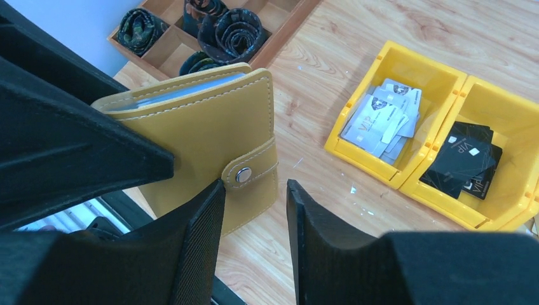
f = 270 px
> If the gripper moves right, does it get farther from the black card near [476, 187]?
No.
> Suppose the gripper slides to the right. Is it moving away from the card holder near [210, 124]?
Yes.
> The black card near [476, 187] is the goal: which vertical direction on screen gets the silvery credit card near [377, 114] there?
Down.
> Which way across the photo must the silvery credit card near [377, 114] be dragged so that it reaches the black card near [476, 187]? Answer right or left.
Right.
